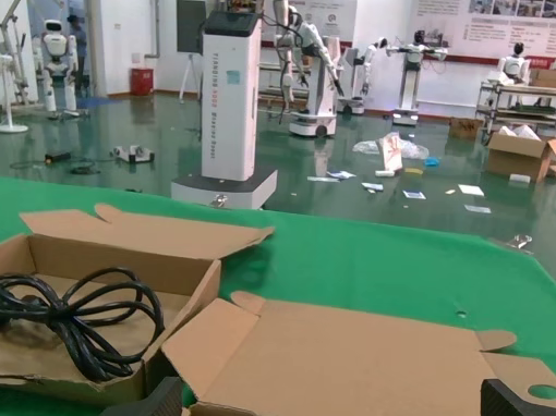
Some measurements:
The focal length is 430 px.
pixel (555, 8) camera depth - 5.729 m
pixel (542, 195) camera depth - 3.827 m
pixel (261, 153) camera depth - 4.700 m
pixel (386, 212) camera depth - 3.151 m
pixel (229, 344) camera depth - 0.376 m
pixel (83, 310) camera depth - 0.414 m
